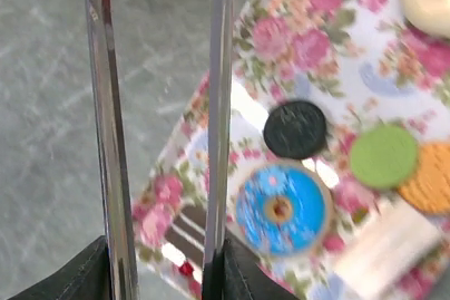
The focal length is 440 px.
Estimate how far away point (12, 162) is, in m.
0.437
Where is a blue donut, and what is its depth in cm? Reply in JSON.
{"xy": [291, 183], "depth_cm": 30.1}
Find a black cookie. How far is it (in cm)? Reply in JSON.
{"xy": [296, 127], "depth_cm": 32.0}
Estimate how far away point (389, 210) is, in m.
0.282
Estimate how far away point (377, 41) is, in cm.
31.6
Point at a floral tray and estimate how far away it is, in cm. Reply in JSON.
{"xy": [323, 36], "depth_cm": 33.0}
